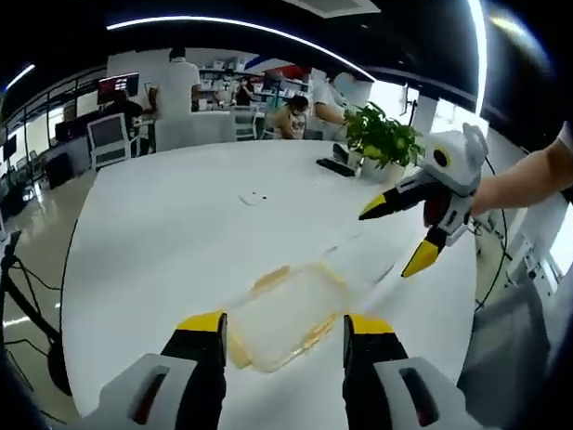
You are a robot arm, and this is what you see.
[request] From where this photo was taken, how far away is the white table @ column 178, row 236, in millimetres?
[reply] 333mm or so.
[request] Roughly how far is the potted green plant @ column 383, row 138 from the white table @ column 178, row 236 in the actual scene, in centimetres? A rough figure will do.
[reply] Approximately 77cm.
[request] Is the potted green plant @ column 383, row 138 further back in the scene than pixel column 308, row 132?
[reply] Nope.
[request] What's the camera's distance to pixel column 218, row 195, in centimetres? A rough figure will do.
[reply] Somewhere near 48cm.
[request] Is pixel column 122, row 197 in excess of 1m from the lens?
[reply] Nope.
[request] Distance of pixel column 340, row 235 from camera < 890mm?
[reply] Yep.
